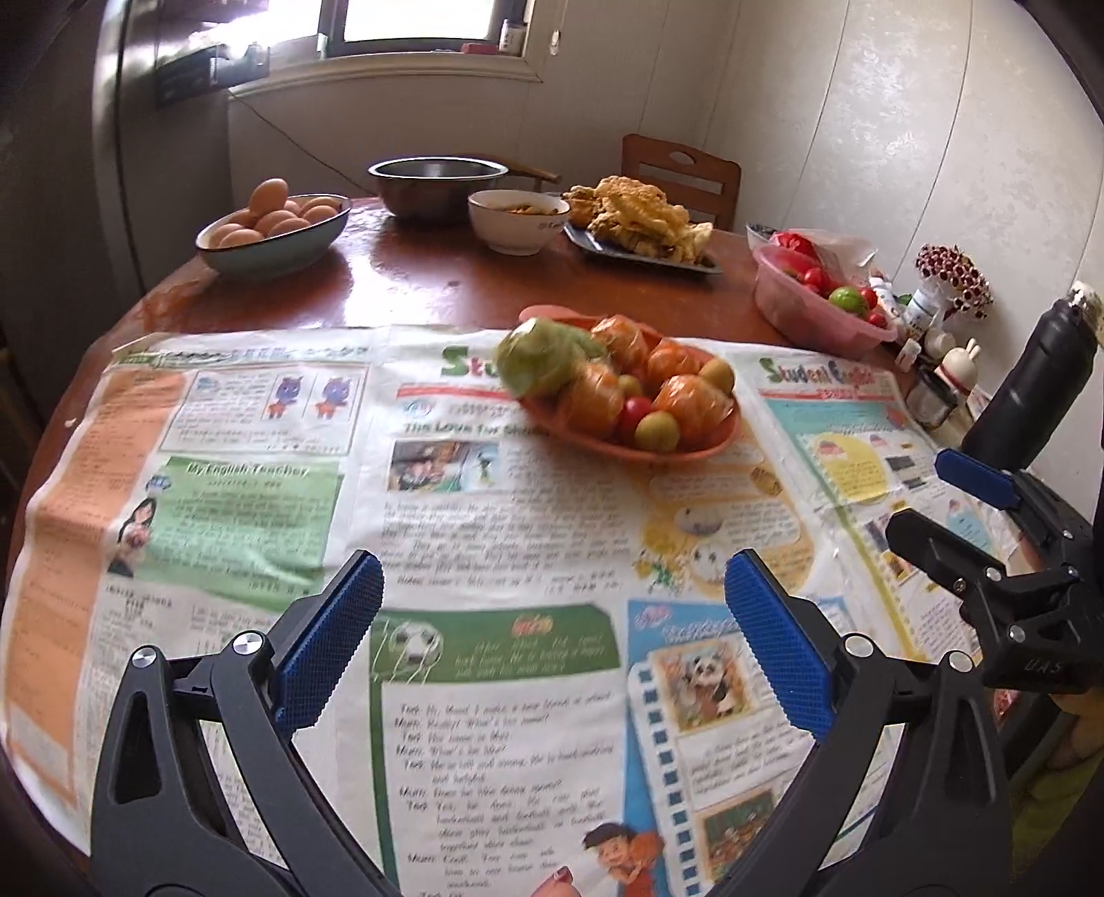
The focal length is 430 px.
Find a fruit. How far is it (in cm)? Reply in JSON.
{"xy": [657, 434], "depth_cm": 21.9}
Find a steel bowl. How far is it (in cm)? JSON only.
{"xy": [423, 188], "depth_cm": 42.4}
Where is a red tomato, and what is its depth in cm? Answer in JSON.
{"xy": [638, 406], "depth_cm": 24.4}
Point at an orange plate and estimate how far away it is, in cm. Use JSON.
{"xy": [542, 409], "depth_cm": 23.1}
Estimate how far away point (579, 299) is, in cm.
39.0
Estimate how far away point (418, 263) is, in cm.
39.8
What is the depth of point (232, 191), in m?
0.796
